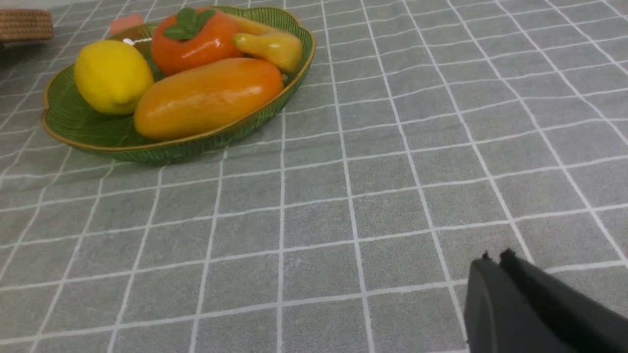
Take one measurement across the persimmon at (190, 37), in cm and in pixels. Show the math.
True size ≈ 8.0 cm
Edge pixels: (151, 48), (236, 25)
Size in the image = √((236 - 151)² + (48 - 25)²) = 88 px
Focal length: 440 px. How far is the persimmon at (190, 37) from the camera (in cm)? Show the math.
Distance from the camera = focal length × true size / size in the image = 440 × 8.0 / 88 = 40.0 cm
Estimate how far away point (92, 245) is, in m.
0.310
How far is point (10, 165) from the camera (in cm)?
39.5
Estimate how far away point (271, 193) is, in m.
0.322
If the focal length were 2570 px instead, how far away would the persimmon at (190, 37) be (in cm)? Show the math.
Distance from the camera = focal length × true size / size in the image = 2570 × 8.0 / 88 = 233.6 cm
